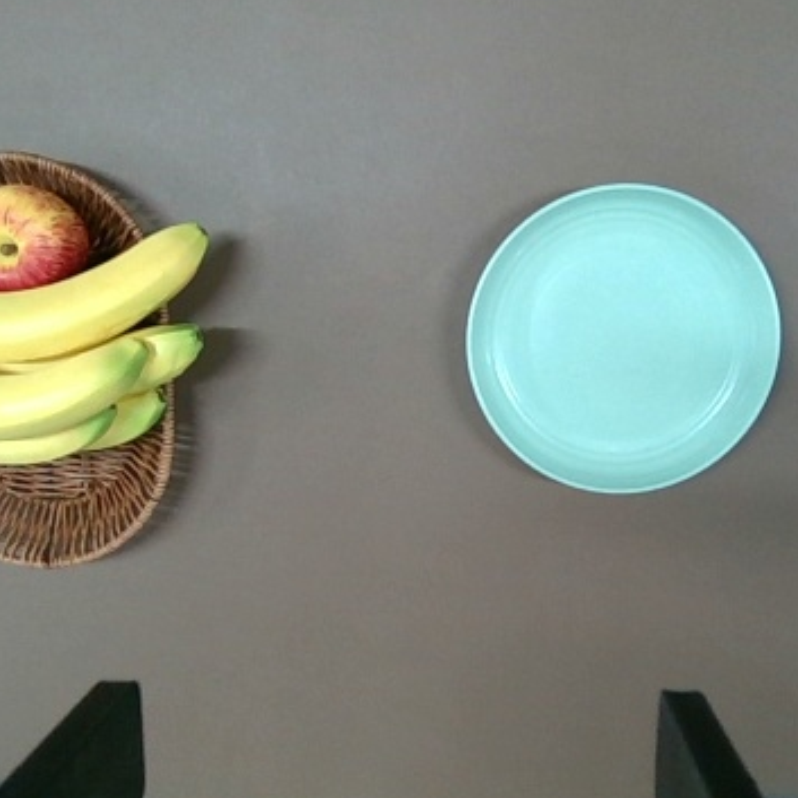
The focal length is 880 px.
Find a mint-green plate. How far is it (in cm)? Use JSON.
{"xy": [622, 335], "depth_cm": 57.8}
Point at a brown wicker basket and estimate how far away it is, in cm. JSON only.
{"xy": [59, 512], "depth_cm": 62.0}
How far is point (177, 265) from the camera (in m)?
0.533
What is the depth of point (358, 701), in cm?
64.7
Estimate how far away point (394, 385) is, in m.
0.599
